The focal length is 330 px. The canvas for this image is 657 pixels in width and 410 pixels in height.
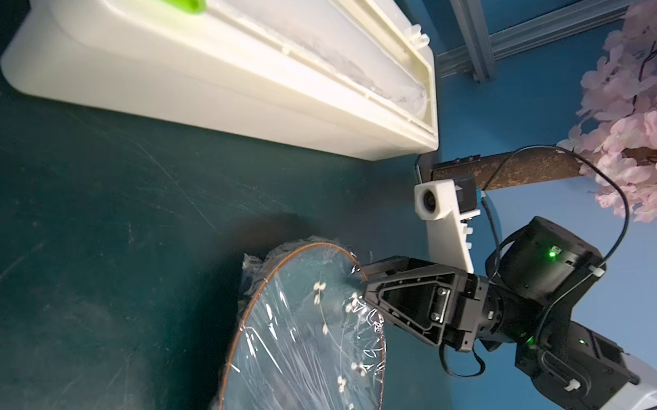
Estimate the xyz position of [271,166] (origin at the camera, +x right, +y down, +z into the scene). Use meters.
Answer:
(-0.043, -0.024, 0.246)

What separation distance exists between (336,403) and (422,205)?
175 millimetres

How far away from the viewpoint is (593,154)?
1.589ft

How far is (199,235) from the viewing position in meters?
0.187

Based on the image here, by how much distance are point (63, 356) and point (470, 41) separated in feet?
2.207

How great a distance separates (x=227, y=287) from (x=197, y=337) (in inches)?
1.30

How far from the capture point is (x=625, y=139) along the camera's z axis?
455 millimetres

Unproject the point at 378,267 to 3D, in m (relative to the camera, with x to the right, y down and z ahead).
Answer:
(0.045, 0.056, 0.304)

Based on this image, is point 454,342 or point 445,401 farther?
point 445,401

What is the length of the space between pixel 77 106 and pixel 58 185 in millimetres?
33

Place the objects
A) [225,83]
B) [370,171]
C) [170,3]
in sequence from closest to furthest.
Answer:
[170,3] < [225,83] < [370,171]

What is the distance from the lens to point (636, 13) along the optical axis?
0.525 meters

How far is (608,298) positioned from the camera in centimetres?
59.4

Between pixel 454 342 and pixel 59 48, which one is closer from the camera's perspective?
pixel 59 48

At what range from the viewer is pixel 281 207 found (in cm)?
25.2

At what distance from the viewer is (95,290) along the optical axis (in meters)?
0.138

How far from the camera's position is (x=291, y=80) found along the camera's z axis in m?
0.158

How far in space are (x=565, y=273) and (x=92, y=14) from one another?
344 millimetres

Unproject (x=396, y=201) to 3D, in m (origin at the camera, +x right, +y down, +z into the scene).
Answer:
(0.088, -0.002, 0.455)

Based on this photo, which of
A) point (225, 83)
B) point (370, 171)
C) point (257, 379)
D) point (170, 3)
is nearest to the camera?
point (170, 3)

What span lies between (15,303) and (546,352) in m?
0.362

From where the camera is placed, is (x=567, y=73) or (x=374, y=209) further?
(x=567, y=73)

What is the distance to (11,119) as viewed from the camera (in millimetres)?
123
